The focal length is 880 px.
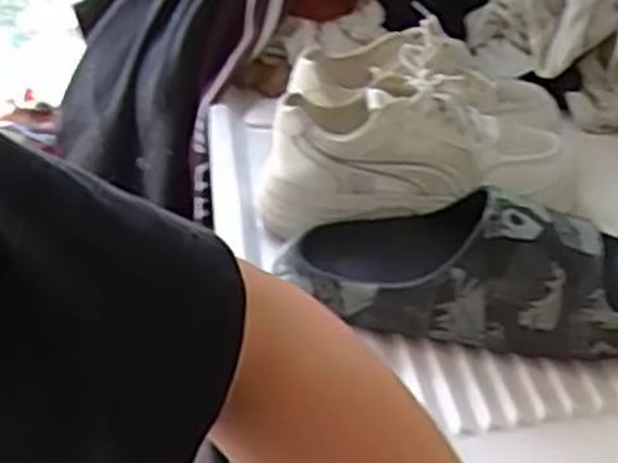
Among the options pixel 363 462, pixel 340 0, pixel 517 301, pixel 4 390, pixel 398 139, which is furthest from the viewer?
pixel 340 0

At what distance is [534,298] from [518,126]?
20.2cm

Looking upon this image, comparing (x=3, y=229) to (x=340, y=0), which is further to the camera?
(x=340, y=0)

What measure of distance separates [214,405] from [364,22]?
680 millimetres

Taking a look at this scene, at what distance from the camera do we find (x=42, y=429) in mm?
255

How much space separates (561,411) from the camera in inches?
19.92

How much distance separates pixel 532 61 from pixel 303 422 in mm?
605

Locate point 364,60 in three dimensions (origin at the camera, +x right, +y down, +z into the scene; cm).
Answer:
(4.9, -15.0, 76.0)

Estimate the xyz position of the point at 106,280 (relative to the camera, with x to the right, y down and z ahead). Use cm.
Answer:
(-5.6, 1.3, 25.0)

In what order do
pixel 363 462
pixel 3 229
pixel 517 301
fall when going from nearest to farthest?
pixel 3 229 → pixel 363 462 → pixel 517 301

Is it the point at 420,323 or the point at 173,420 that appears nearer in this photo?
the point at 173,420

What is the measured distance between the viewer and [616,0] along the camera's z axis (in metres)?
0.78

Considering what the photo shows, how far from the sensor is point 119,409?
0.821 feet

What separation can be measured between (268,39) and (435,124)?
299 mm

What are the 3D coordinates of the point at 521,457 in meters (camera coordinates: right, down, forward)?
(0.119, 0.126, 0.487)

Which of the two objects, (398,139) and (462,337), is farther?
(398,139)

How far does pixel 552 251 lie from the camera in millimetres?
528

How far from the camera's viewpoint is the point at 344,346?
0.31m

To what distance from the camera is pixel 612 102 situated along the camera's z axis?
782 millimetres

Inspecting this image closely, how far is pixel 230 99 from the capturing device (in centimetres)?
89.1

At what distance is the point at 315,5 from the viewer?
861 millimetres

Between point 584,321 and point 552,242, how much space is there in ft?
0.17
